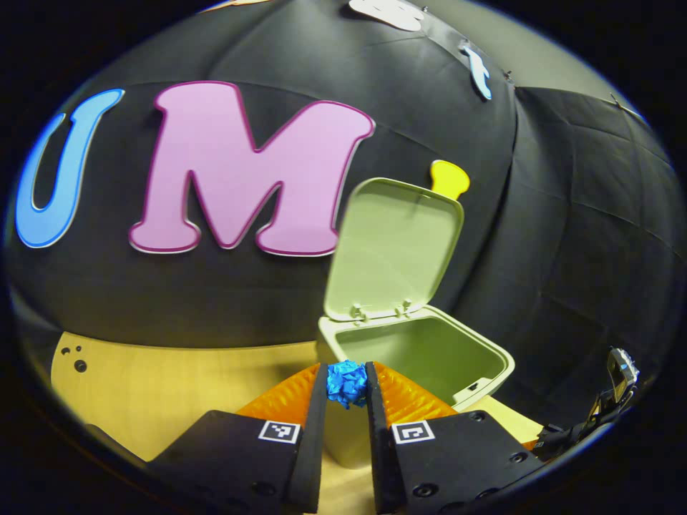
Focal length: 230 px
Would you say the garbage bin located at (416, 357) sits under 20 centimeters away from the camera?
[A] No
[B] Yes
A
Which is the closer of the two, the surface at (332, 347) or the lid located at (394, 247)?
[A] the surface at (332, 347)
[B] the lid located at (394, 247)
A
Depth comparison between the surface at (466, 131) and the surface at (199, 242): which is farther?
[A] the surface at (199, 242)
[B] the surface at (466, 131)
B
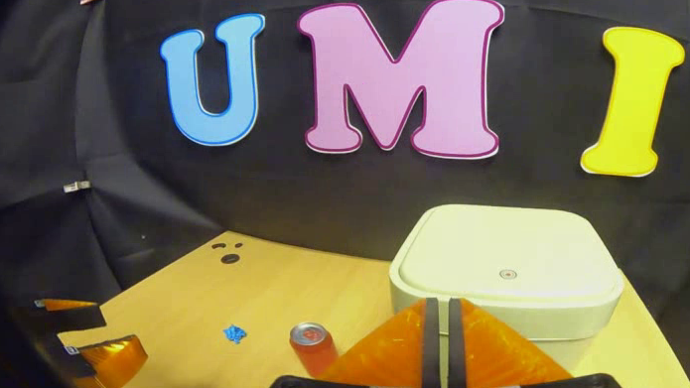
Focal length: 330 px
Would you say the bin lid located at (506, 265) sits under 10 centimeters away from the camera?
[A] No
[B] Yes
A
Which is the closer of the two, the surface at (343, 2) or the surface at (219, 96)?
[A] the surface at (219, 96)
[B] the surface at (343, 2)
B
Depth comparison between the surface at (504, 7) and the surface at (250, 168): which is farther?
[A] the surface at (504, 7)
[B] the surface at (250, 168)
B
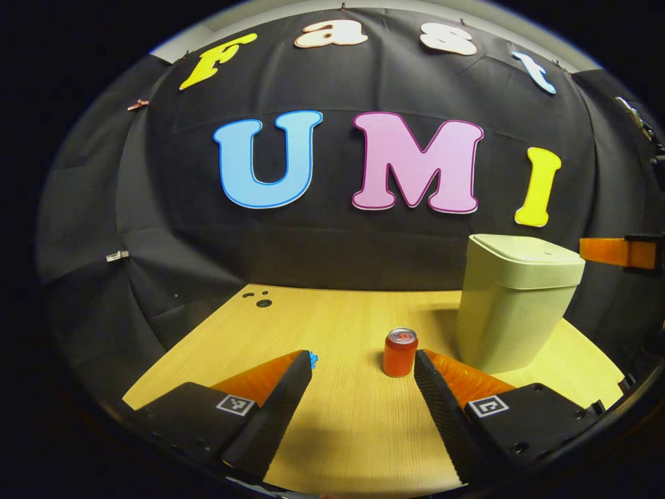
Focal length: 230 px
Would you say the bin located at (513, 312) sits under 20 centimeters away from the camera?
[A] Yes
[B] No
B
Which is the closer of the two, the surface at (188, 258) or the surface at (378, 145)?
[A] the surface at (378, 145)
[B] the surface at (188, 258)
A
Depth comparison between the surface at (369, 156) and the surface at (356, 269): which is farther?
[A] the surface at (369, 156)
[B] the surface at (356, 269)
B
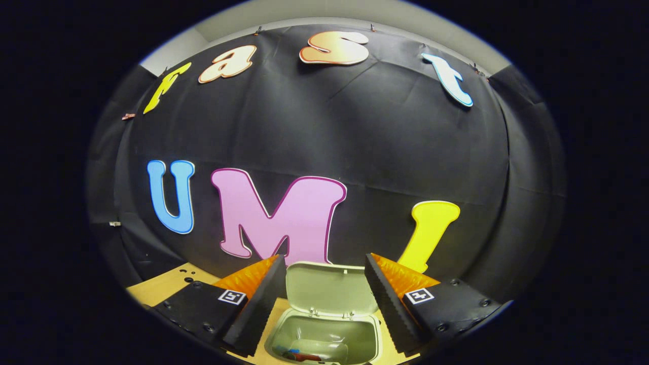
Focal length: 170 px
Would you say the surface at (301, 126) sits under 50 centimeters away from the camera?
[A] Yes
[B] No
A
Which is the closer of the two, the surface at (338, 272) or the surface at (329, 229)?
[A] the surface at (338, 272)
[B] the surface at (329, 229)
A
